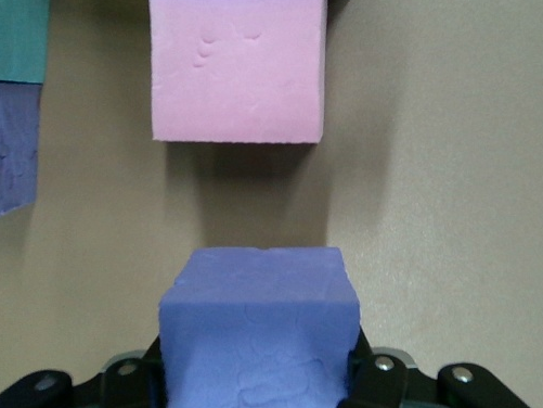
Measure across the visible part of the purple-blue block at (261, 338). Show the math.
Physical size ≈ 5.6 cm
Edge pixels: (160, 338), (357, 338)
Size in pixels = 357 − 160 = 197 px
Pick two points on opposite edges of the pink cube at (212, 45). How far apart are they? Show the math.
Physical size ≈ 5.8 cm
Edge pixels: (152, 45), (324, 45)
Size in pixels = 324 − 152 = 172 px
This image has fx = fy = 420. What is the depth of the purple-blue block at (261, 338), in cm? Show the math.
Depth = focal length × physical size / size in pixels = 420 × 5.6 / 197 = 11.9 cm
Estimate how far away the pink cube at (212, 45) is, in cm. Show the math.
Depth = focal length × physical size / size in pixels = 420 × 5.8 / 172 = 14.2 cm
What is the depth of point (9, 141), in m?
0.188
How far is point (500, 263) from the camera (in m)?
0.204
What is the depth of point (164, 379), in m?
0.121
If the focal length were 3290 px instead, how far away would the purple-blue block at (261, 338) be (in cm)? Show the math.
Depth = focal length × physical size / size in pixels = 3290 × 5.6 / 197 = 93.5 cm
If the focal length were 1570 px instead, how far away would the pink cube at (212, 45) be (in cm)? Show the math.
Depth = focal length × physical size / size in pixels = 1570 × 5.8 / 172 = 52.9 cm
